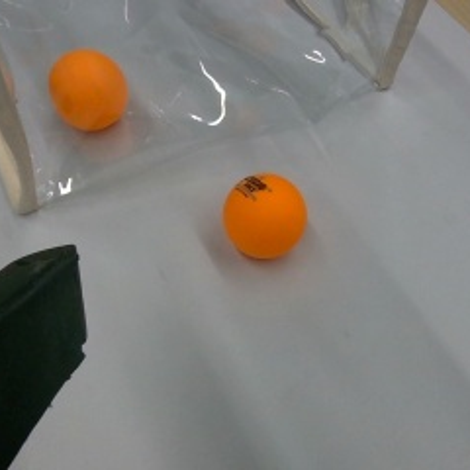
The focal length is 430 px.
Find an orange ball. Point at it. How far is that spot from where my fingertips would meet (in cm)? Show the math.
Where the fingertips would meet: at (285, 259), depth ≈ 11.2 cm
Orange ball: at (87, 79), depth ≈ 20.8 cm
Ahead = object depth − fingertip depth = 20.8 − 11.2 = 9.6 cm
Right of the fingertips ≈ -9.0 cm
Down from the fingertips ≈ -8.3 cm
Straight-line distance = √(ahead² + right² + down²) = √(9.6² + (-9.0)² + (-8.3)²) = 15.6 cm
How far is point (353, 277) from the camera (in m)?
0.216
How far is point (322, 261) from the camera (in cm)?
21.7
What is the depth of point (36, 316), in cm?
6.8
